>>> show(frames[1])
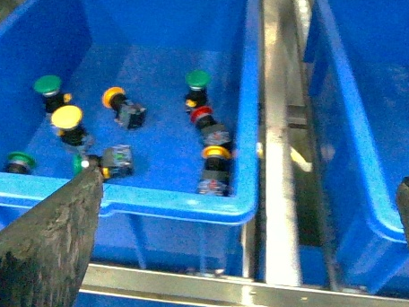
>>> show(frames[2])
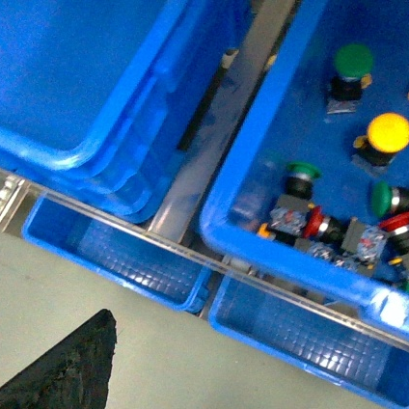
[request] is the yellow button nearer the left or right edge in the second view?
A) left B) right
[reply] B) right
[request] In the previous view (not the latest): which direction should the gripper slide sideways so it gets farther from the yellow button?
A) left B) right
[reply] B) right
